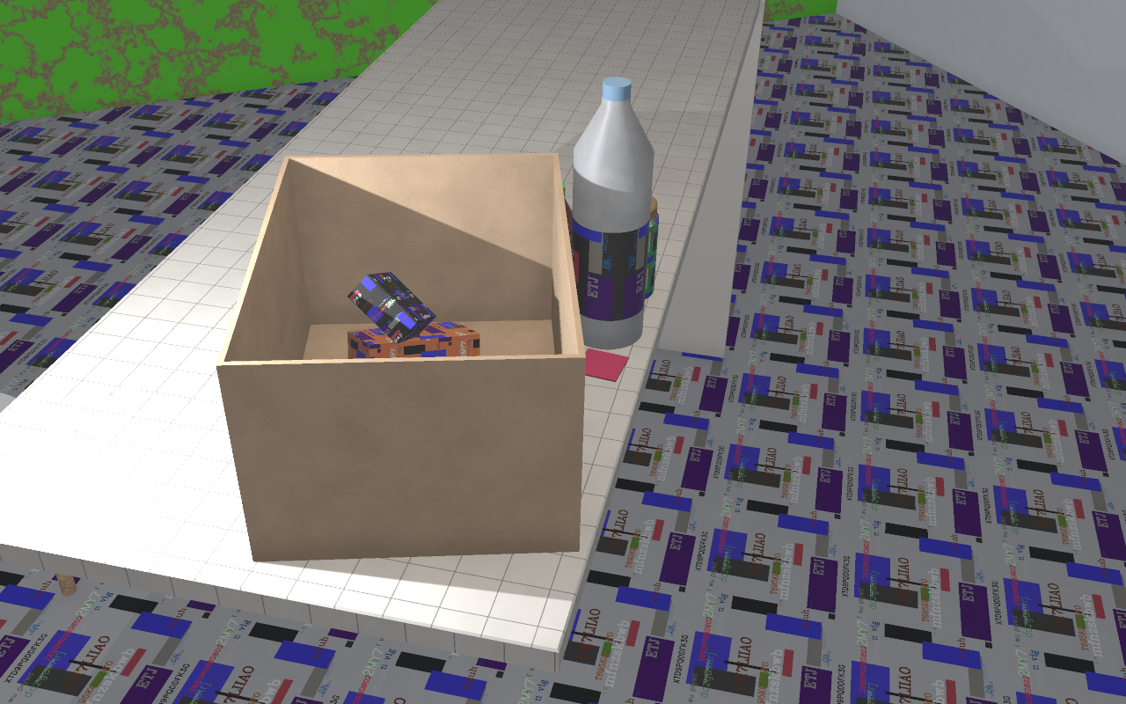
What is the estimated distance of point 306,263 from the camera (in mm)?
1326

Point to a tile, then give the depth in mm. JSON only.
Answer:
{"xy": [604, 364], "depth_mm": 1315}

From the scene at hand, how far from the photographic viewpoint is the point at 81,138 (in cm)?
405.6

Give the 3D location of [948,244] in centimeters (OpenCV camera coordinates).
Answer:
(118.5, -33.1, 351.5)

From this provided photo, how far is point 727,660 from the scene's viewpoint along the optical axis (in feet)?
7.076

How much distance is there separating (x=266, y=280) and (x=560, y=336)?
30.4 centimetres

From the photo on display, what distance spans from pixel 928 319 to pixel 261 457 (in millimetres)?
2526

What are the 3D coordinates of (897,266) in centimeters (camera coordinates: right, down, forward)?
(99.4, -25.5, 339.8)

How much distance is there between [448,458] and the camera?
39.16 inches

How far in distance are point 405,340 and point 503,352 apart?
21.3cm

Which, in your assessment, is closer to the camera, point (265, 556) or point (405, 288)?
point (265, 556)

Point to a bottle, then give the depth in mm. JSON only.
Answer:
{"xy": [611, 220], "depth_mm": 1248}

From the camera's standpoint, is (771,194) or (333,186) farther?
(771,194)

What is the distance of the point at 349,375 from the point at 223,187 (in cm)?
301.9

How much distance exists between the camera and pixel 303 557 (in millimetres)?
1050

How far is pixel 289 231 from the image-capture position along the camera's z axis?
4.087 feet

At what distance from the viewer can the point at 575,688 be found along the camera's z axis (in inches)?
82.56

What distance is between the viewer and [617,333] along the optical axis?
1.333 m

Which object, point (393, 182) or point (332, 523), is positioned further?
point (393, 182)
